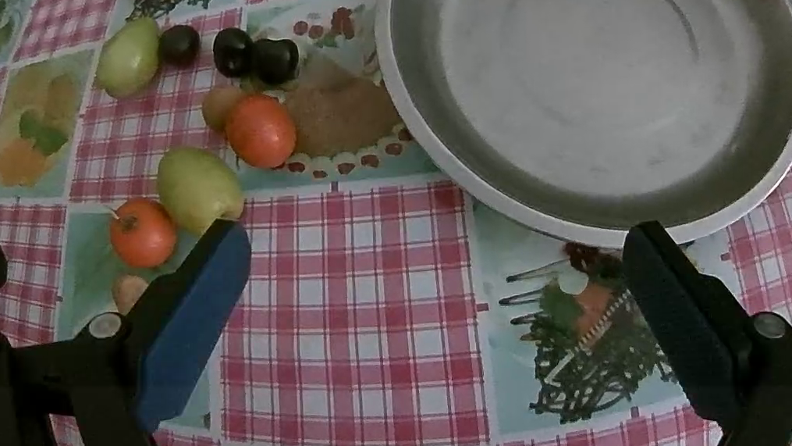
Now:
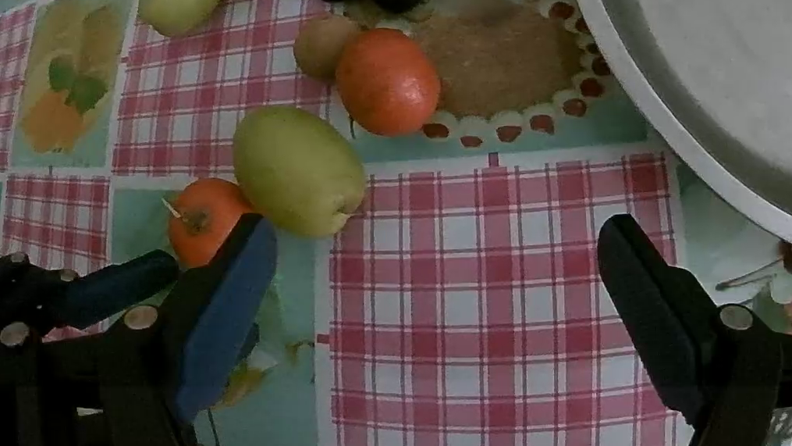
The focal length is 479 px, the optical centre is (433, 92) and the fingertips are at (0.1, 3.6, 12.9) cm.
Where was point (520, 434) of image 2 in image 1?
[357, 392]
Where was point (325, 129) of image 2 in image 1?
[219, 164]
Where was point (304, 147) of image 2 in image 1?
[198, 173]
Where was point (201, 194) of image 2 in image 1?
[133, 206]
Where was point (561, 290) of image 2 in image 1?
[381, 279]
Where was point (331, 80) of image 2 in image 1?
[223, 130]
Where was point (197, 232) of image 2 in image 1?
[129, 230]
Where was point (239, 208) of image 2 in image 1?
[160, 217]
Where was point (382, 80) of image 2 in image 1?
[252, 126]
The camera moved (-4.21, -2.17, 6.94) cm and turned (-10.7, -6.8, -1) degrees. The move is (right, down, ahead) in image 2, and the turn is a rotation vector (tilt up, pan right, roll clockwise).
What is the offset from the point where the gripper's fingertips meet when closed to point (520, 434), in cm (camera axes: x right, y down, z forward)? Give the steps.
Match in image 1: (357, 392)
Lens distortion: too large to triangulate
Depth by eye ~ 13.0 cm
Right of the camera ~ 3.0 cm
Down from the camera ~ 11.6 cm
From the fingertips = (right, down, depth) - fingertips = (3.0, 11.6, 13.0) - (0.1, 3.6, 12.9) = (2.9, 8.0, 0.1) cm
Would the fingertips close on that exact spot? no
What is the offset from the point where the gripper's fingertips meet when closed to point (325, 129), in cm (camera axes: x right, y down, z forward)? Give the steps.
Match in image 1: (219, 164)
Lens distortion: too large to triangulate
Depth by eye ~ 15.3 cm
Right of the camera = (x - centre x) * depth / focal length = (325 - 433) * 15.3 / 479 = -3.4 cm
Down from the camera = (y - centre y) * depth / focal length = (129 - 92) * 15.3 / 479 = 1.2 cm
From the fingertips = (right, down, depth) - fingertips = (-3.4, 1.2, 15.3) - (0.1, 3.6, 12.9) = (-3.5, -2.4, 2.4) cm
Would the fingertips close on that exact spot? no
